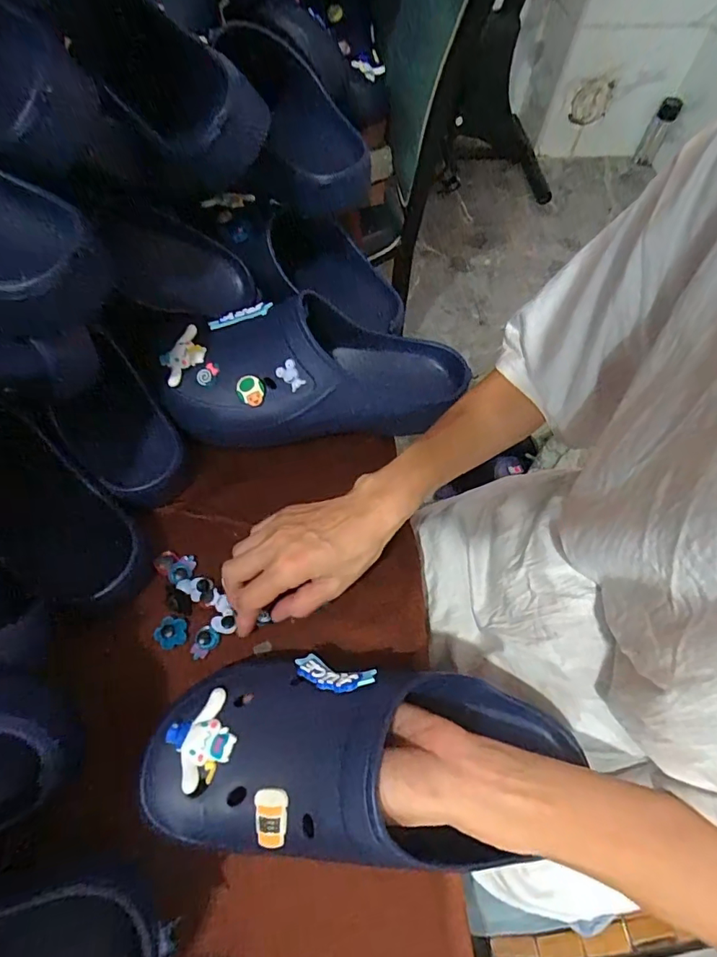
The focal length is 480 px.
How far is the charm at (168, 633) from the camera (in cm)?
38.7
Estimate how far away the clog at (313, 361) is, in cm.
45.6
